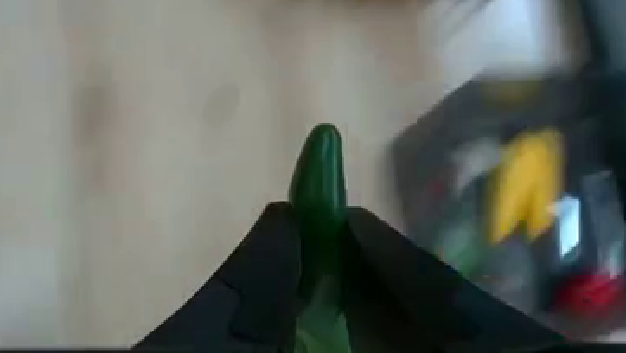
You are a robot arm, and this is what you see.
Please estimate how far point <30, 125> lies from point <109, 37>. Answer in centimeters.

6.0

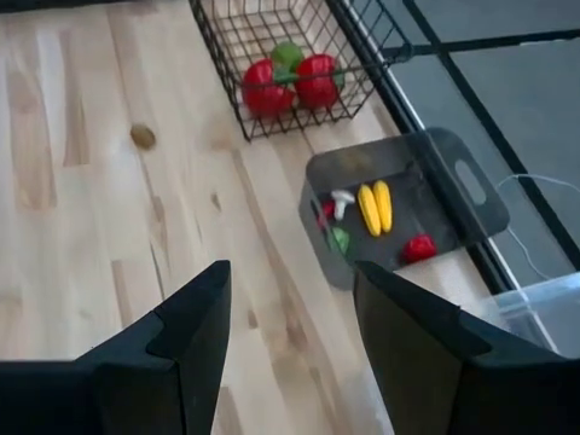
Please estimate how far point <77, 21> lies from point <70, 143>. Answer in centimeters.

21.7

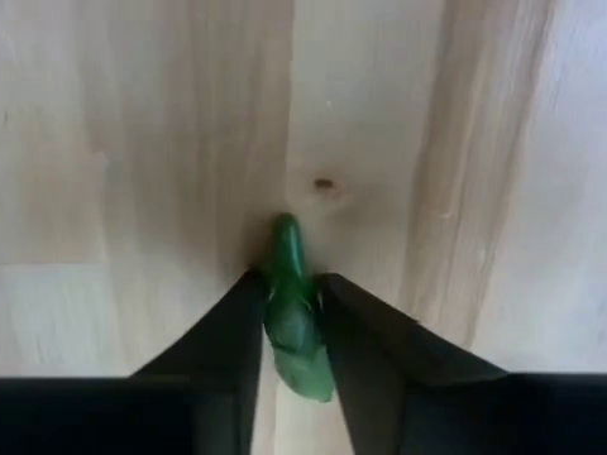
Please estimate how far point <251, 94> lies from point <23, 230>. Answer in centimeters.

6.0

